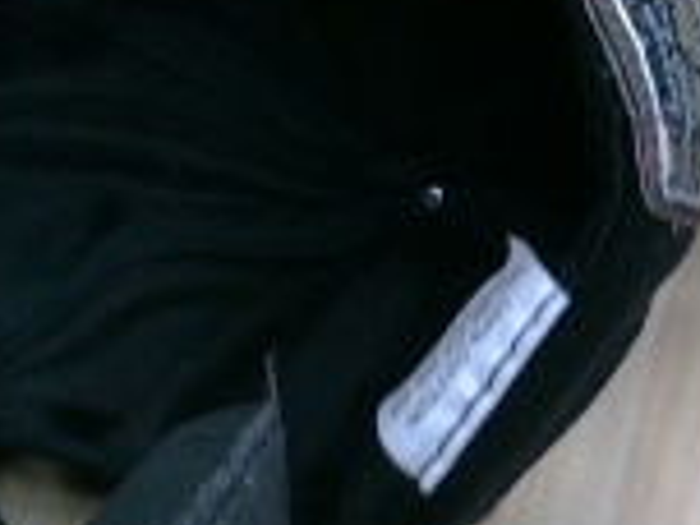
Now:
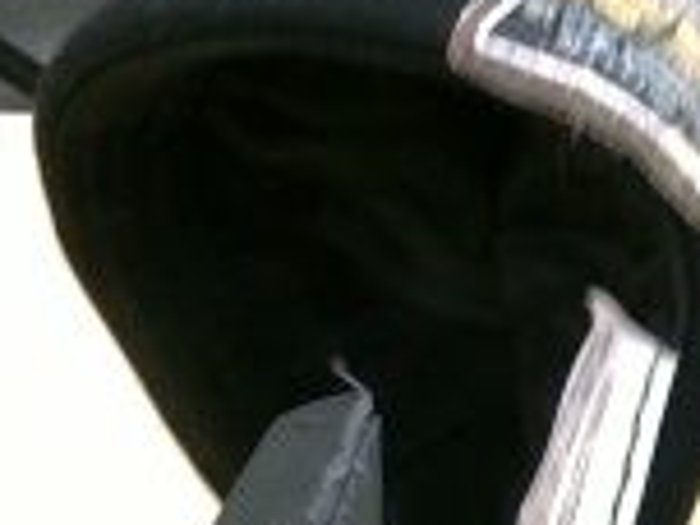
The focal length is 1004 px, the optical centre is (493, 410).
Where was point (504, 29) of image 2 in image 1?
moved
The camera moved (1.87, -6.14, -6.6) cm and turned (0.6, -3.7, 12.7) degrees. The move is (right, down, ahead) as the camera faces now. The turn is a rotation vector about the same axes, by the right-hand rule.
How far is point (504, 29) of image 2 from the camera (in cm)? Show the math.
Same point in image 1: it moved, so can't triangulate
Depth by eye ≈ 12.6 cm
